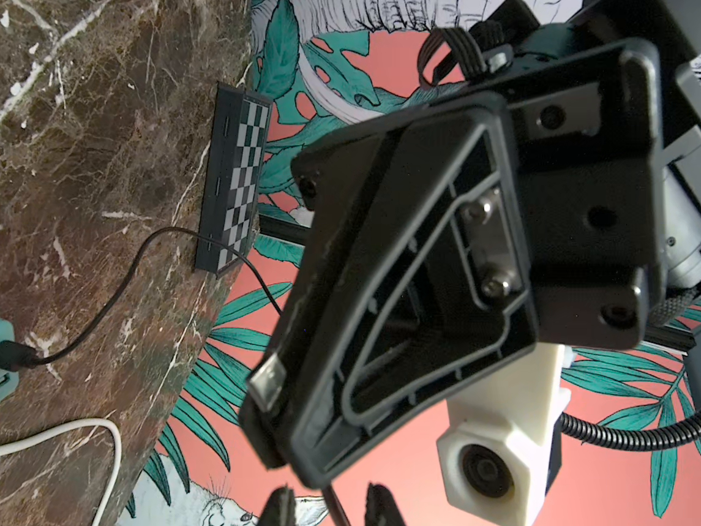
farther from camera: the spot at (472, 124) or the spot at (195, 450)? the spot at (195, 450)
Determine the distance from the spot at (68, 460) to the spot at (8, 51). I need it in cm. 34.7 cm
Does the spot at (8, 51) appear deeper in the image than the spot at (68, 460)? no
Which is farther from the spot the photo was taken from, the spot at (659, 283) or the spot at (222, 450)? the spot at (222, 450)
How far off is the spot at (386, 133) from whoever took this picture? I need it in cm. 9.2 cm
